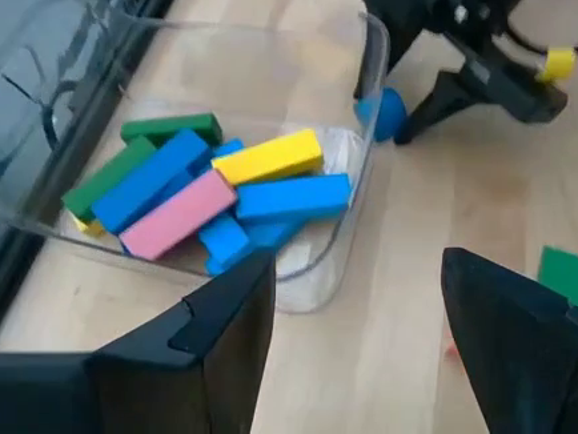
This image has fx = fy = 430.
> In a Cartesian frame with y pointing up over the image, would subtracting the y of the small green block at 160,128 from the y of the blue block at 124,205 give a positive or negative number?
negative
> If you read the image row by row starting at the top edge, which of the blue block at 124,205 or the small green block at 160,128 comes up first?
the small green block
